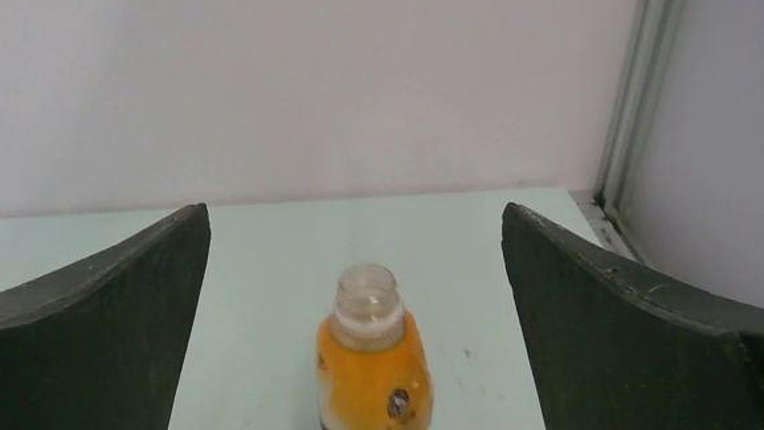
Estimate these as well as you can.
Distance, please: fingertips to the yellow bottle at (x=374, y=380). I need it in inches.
~4.3 inches
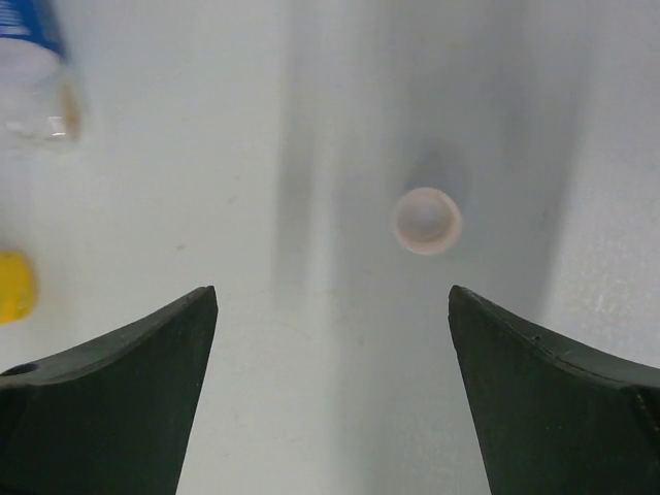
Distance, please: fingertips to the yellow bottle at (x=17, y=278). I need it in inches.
~13.8 inches
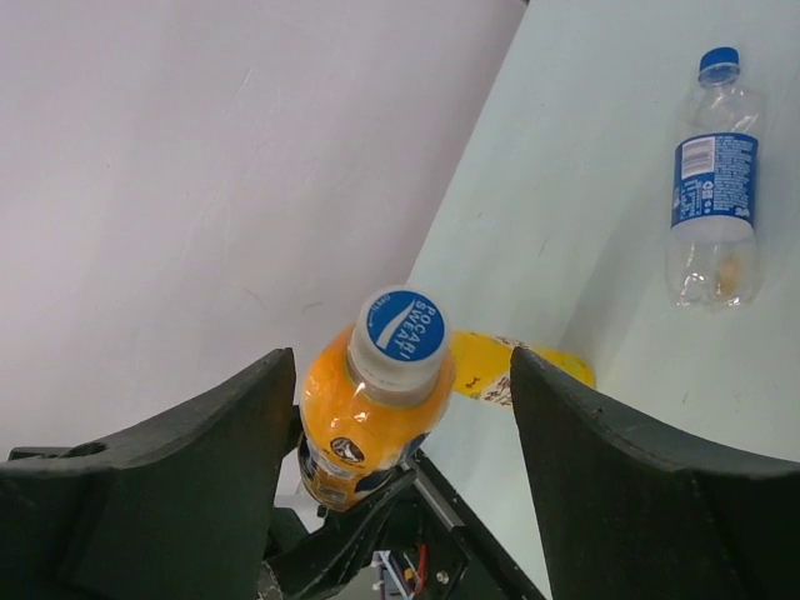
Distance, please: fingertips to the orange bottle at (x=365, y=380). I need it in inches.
~0.5 inches
